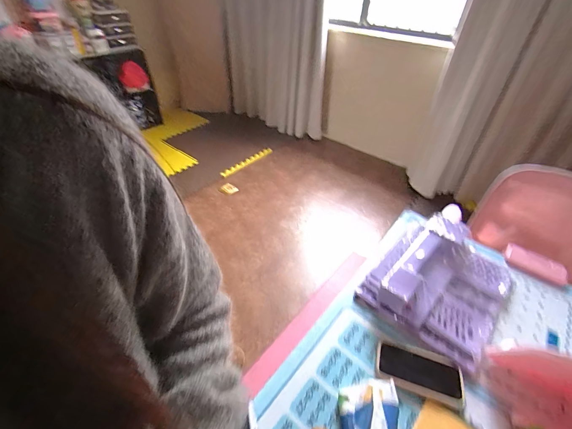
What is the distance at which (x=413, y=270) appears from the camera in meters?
0.577

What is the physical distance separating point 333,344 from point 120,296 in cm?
44.8

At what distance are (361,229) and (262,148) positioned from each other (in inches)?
29.81

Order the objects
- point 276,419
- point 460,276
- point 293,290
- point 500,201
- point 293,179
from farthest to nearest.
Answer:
1. point 293,179
2. point 293,290
3. point 500,201
4. point 460,276
5. point 276,419

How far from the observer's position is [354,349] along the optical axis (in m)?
0.531

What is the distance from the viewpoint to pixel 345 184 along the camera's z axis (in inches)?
63.15

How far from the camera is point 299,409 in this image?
18.25 inches

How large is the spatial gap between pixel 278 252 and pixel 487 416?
1.030m

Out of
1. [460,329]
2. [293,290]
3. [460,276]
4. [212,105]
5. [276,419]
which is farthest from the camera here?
[212,105]

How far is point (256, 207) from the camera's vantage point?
1533 mm

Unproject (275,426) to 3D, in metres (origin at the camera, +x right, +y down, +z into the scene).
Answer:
(-0.017, 0.337, 0.449)

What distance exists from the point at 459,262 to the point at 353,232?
2.894 ft

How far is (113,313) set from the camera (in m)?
0.187

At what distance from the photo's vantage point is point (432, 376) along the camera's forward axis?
0.485 metres

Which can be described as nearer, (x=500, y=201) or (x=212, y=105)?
(x=500, y=201)

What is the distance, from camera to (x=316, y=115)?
63.01 inches

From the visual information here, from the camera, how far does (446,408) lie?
1.484 ft

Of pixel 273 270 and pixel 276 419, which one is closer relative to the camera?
pixel 276 419

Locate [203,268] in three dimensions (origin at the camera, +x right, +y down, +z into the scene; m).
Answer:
(-0.088, 0.058, 0.301)

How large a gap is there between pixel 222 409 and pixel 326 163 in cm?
150.2

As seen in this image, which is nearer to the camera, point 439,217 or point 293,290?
point 439,217

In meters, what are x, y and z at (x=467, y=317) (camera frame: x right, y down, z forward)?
(0.355, 0.201, 0.553)

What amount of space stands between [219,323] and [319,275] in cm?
111.2
